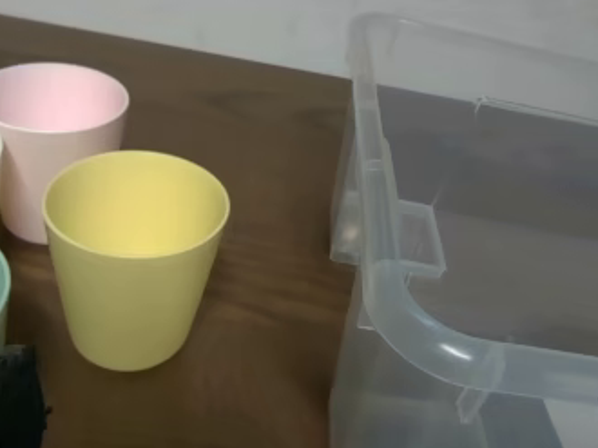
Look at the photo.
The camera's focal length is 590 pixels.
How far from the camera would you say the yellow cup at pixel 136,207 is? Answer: 293 mm
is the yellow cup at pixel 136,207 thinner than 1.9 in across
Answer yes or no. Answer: No
